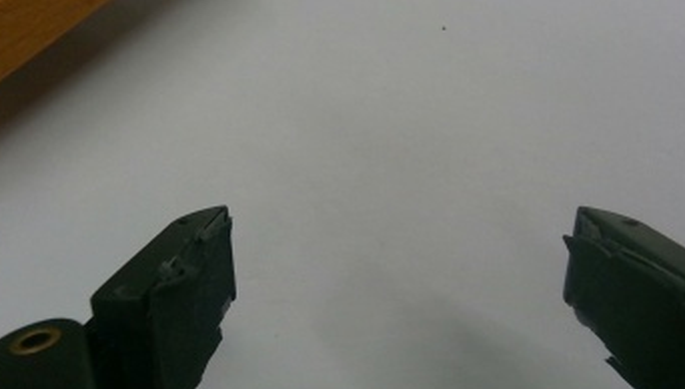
Find the real distance, not the image one, between the spot at (391, 219) and the spot at (105, 247).
Options: 0.058 m | 0.035 m | 0.095 m

0.095 m

The spot at (193, 329) or the spot at (333, 41): which one is nearer the camera?
Options: the spot at (193, 329) | the spot at (333, 41)

the spot at (193, 329)

Is the spot at (391, 219) farther from the camera than the spot at (599, 285)?
Options: Yes | No

Yes

Give me the range from the camera to the spot at (677, 223).
Options: 0.288 m | 0.036 m | 0.072 m | 0.143 m

0.143 m

camera to the spot at (105, 247) distance pls
Options: 0.092 m | 0.058 m | 0.146 m

0.146 m

